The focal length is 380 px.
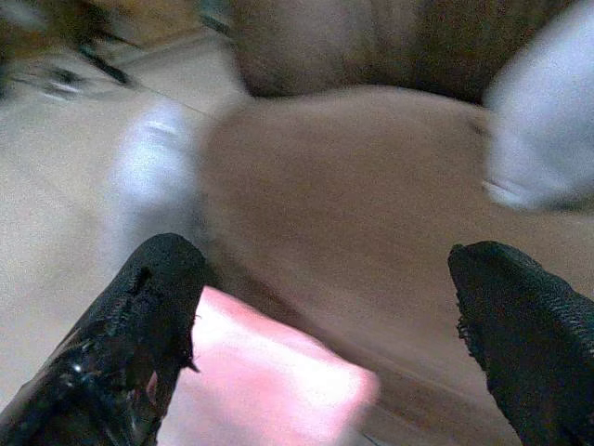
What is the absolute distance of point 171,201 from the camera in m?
0.521

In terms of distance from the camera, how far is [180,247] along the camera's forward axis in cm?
9.1

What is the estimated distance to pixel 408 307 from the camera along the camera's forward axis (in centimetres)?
35.5

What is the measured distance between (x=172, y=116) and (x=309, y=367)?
483 millimetres

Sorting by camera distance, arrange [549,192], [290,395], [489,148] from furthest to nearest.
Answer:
1. [489,148]
2. [549,192]
3. [290,395]

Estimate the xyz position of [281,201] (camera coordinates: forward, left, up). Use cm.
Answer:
(44.4, 1.7, 2.1)

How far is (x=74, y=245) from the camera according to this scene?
0.900 metres

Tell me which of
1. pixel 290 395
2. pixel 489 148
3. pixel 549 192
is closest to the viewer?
pixel 290 395

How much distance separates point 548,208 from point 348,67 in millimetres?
409

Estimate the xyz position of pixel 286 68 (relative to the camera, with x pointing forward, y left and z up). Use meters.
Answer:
(0.621, 0.017, 0.250)

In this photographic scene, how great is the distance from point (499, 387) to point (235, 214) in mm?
401

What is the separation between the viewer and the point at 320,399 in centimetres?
32.3

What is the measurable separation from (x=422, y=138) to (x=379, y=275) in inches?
9.55

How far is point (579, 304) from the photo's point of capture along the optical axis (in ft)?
0.214

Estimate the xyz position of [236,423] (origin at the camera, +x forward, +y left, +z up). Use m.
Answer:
(0.354, 0.057, -0.194)

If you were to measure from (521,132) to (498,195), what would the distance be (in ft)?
0.244

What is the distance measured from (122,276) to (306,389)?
29.4 centimetres

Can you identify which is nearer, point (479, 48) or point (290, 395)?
point (290, 395)

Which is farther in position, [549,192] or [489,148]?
[489,148]

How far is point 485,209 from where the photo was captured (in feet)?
1.380

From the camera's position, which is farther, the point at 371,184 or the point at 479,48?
the point at 479,48

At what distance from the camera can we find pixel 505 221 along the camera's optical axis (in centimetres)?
41.1

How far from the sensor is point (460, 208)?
1.376ft
